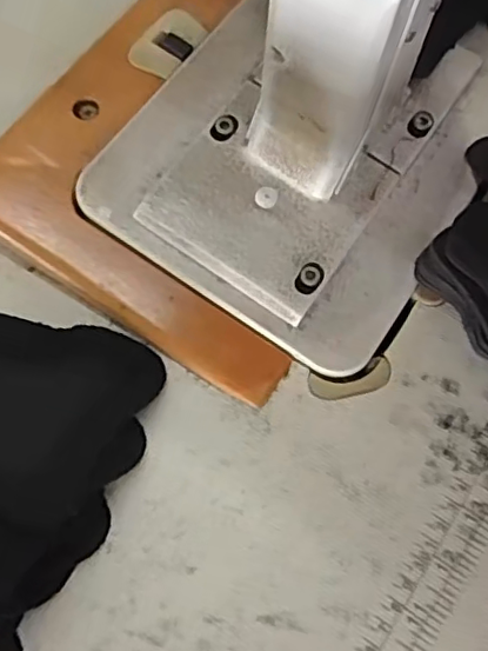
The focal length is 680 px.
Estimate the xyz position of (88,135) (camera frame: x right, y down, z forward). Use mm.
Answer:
(-84, -103, 374)

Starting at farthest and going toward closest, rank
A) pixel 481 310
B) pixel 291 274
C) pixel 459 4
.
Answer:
1. pixel 459 4
2. pixel 291 274
3. pixel 481 310

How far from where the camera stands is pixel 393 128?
1.186ft

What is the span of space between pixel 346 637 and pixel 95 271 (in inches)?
8.15

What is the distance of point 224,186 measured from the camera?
0.351 m

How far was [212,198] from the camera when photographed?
349mm

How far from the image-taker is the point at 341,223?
34.6 cm

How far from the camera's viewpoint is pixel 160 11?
403 millimetres

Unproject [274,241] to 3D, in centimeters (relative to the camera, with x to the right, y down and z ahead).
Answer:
(1.6, -4.3, 34.2)

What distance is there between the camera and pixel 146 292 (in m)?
0.345

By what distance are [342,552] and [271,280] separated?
13.1cm

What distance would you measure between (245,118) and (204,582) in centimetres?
23.1

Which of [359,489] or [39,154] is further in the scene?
[39,154]

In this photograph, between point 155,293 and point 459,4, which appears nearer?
point 155,293

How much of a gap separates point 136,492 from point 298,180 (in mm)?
172

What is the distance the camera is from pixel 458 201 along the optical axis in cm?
36.3

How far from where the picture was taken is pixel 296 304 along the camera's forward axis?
0.334 meters

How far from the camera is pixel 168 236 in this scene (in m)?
0.345

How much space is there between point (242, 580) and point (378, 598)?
6.0cm

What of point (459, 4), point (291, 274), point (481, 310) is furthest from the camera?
point (459, 4)

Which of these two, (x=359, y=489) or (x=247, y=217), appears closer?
(x=359, y=489)

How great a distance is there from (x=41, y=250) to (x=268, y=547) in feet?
0.607

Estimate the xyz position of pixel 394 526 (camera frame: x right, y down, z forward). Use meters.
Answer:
(0.069, 0.091, 0.307)
